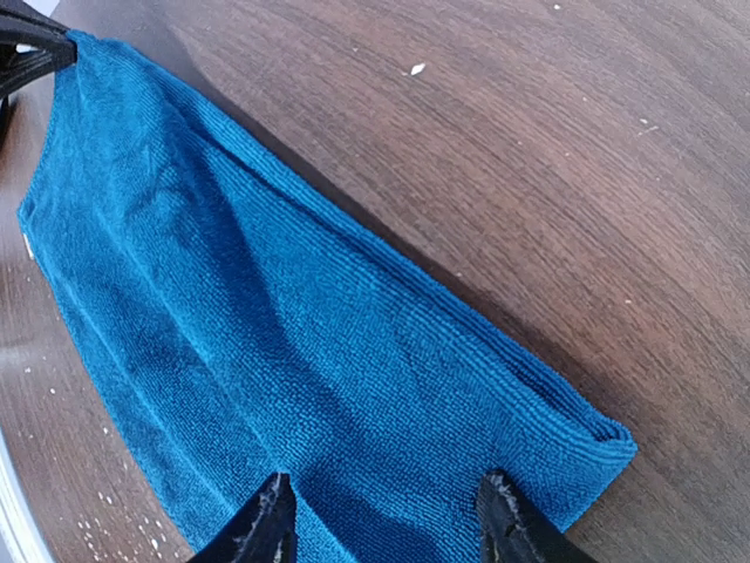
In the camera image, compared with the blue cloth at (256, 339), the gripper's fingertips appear lower.
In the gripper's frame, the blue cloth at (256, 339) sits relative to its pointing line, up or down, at 26 millimeters up.
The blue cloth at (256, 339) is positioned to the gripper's left.
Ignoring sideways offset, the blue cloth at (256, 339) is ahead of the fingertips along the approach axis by 32 millimeters.
